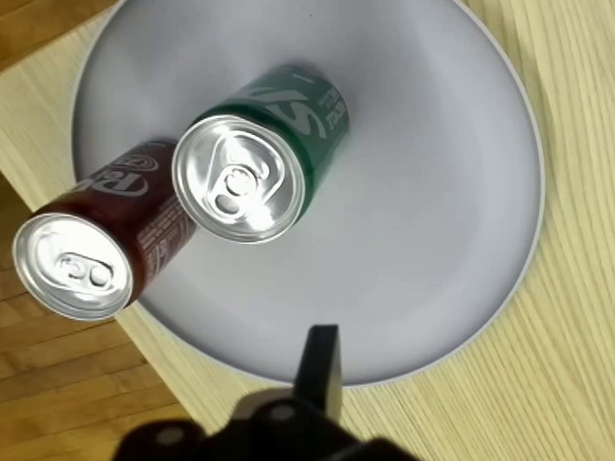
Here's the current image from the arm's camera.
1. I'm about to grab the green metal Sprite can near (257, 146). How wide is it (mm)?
Maybe 50 mm.
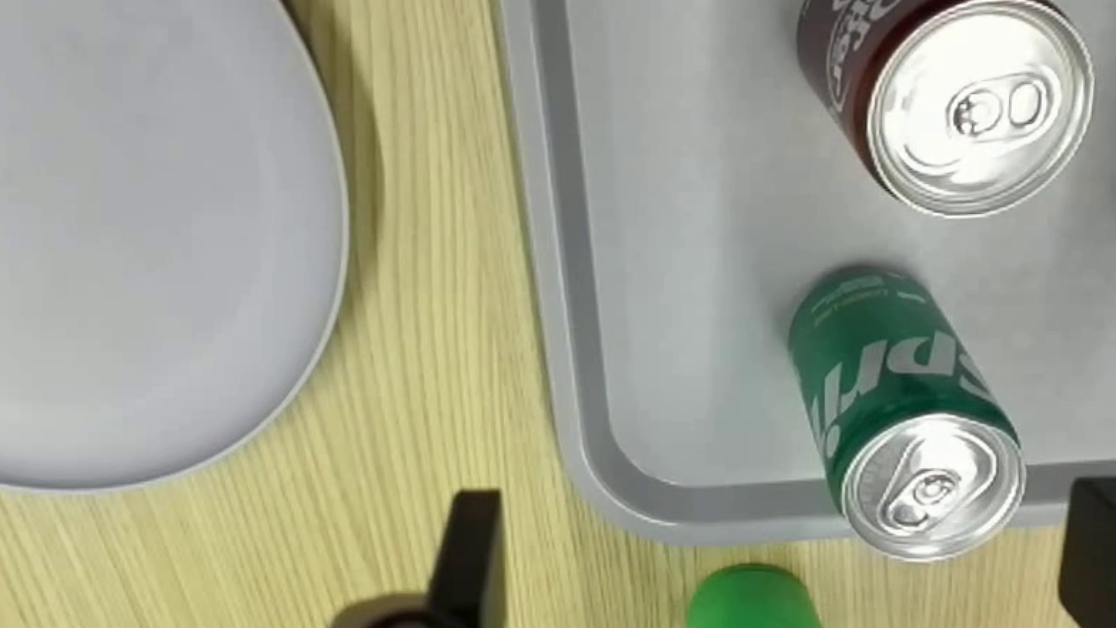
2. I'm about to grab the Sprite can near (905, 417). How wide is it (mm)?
Maybe 53 mm.
